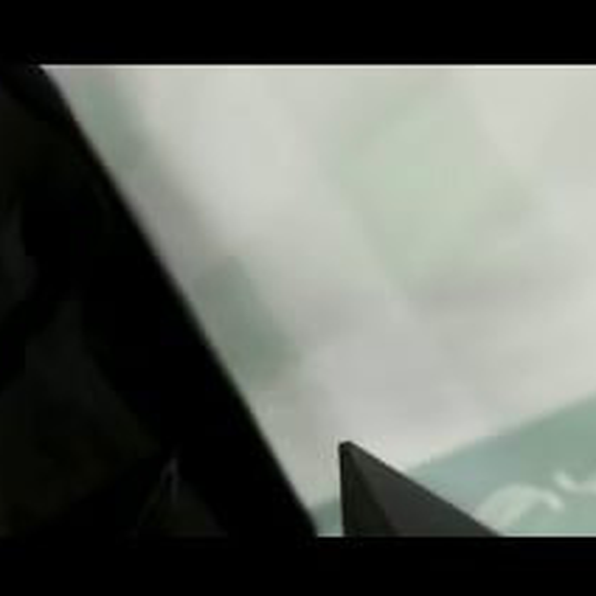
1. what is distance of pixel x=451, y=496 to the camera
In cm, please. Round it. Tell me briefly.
Pixel x=451, y=496 is at a depth of 20 cm.
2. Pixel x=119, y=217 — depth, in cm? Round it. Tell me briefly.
The z-distance from the camera to pixel x=119, y=217 is 24 cm.
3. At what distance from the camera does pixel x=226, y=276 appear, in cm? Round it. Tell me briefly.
From the viewpoint of this photo, pixel x=226, y=276 is 22 cm away.
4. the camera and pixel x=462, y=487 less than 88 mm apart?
no
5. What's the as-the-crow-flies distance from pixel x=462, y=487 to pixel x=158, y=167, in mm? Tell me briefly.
distance from pixel x=462, y=487 to pixel x=158, y=167 is roughly 145 mm
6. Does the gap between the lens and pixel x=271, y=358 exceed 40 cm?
no
